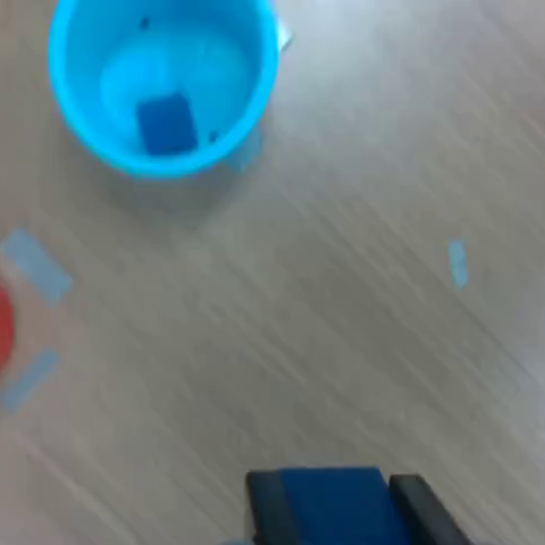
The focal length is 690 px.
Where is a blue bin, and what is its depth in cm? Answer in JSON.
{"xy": [164, 82], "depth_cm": 36.8}
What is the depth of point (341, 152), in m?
0.37
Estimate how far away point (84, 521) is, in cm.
40.8
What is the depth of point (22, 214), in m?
0.39
